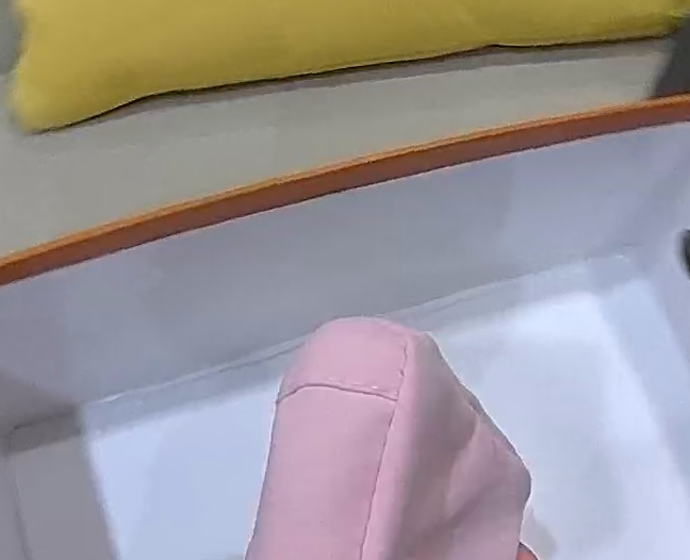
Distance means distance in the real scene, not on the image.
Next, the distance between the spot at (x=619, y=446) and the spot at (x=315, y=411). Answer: around 184 mm
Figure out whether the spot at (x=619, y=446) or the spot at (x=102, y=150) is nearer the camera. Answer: the spot at (x=619, y=446)
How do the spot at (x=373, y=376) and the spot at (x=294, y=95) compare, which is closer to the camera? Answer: the spot at (x=373, y=376)
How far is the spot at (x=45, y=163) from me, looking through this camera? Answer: around 378 mm
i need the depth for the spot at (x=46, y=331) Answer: around 240 mm
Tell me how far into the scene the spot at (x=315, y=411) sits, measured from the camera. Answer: around 138 mm
